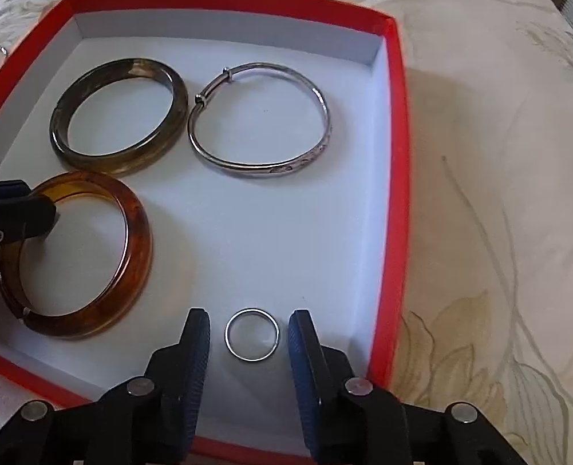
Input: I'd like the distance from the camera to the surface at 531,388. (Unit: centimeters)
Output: Around 11.2 centimeters
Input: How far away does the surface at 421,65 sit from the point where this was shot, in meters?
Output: Around 0.183 meters
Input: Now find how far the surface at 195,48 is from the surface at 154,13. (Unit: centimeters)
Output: Around 3.6 centimeters
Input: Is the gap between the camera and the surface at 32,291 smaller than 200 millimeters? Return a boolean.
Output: True
